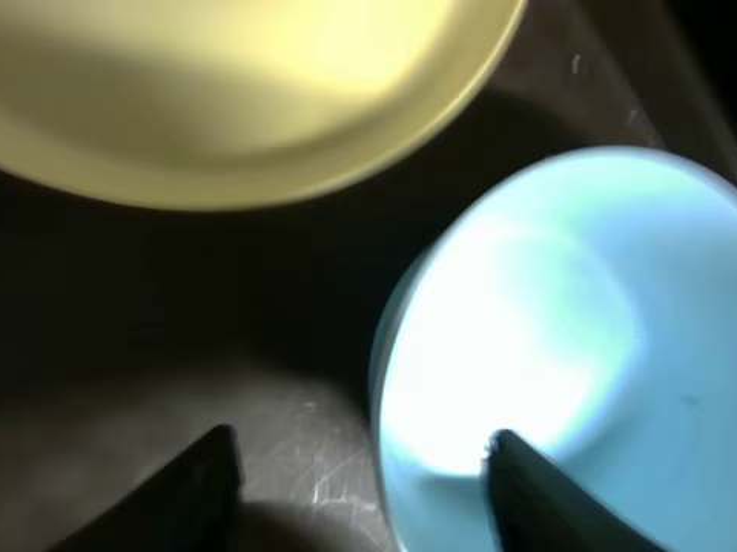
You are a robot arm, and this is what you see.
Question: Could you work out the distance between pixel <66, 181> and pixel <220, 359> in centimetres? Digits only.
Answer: 5.8

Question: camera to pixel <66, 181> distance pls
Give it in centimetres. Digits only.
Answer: 10.9

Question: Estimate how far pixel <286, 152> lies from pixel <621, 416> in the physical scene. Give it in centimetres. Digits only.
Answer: 13.7

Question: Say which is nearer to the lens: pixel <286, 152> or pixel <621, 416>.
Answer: pixel <286, 152>

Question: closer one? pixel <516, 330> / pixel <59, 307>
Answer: pixel <59, 307>

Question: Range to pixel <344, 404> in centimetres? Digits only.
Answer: 14.6

